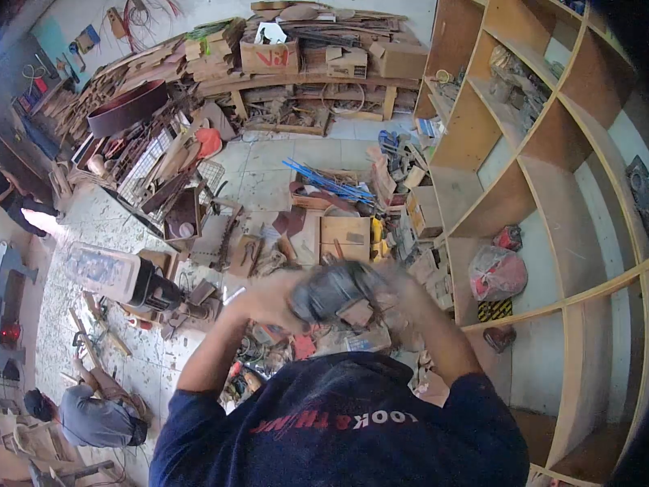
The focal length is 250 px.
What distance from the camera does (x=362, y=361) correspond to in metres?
0.470

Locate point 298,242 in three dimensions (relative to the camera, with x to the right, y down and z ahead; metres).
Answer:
(-0.171, -0.010, 1.637)

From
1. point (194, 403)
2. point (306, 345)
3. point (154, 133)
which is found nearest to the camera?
point (194, 403)

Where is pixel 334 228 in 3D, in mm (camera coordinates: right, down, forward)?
(64, -90, 1527)

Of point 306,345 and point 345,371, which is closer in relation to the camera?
point 345,371

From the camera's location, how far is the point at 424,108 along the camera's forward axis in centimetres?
113.9

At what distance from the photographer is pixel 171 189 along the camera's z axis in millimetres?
952

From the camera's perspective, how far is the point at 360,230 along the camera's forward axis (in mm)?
1501

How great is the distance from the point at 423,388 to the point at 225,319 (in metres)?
0.881

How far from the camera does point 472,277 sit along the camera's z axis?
836mm

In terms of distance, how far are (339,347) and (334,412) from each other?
1.120 m

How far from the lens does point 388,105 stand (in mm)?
1927

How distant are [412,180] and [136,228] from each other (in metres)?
2.128

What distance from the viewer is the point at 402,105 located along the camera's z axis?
213.6 centimetres

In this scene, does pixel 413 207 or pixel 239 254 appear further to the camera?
pixel 239 254

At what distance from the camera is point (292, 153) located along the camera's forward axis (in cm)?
187.7

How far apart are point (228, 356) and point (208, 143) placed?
1007mm

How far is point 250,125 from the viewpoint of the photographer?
2.035 metres

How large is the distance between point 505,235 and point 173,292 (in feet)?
4.337

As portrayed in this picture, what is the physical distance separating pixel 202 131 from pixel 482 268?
136.6 centimetres

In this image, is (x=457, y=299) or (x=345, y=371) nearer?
(x=345, y=371)

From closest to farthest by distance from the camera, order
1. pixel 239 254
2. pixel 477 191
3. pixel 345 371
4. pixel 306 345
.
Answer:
pixel 345 371 < pixel 477 191 < pixel 306 345 < pixel 239 254

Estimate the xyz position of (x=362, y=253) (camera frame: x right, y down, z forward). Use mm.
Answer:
(226, 60, 1491)
